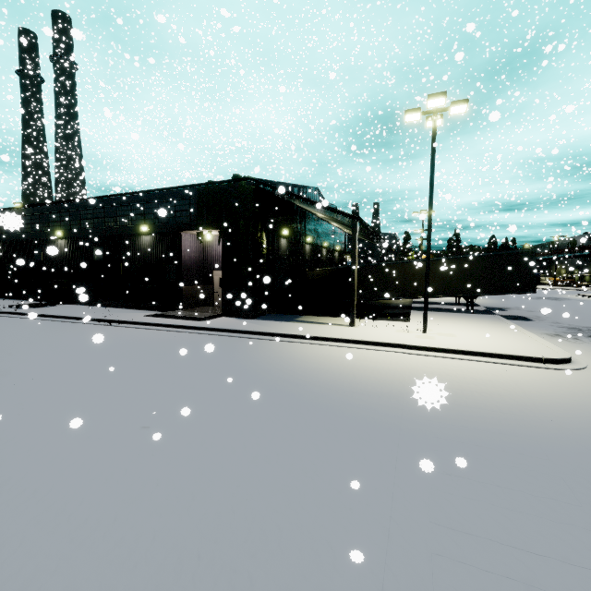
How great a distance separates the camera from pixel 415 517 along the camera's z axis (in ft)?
12.1

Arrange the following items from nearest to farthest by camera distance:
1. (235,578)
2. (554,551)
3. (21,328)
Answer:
(235,578) < (554,551) < (21,328)

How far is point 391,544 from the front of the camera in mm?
3328

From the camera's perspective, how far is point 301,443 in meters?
5.24

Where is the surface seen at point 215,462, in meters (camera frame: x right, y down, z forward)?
(-1.27, 2.65, 4.70)

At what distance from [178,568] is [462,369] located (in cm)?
905

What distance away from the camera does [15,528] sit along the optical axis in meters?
3.48

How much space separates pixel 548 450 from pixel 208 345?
6.27 m

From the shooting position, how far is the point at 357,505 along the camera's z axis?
3861 millimetres

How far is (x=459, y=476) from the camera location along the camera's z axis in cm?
445

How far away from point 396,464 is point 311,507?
5.42ft

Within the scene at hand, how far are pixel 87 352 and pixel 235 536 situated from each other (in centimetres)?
1025

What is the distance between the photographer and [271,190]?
55.3ft

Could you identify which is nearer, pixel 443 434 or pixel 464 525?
pixel 464 525

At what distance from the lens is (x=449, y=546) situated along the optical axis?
10.9ft

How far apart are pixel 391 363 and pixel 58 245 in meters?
26.4

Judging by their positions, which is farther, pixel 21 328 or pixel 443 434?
pixel 21 328

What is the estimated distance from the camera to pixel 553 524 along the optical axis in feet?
11.9

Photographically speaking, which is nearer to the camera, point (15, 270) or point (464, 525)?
point (464, 525)

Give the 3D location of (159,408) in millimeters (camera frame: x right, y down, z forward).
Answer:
(-3009, 2499, 6527)

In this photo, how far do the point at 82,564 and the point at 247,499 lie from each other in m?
1.80

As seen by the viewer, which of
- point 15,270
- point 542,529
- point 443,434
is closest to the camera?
point 542,529

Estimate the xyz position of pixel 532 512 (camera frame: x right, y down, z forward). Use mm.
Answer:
(3037, 2789, 3789)
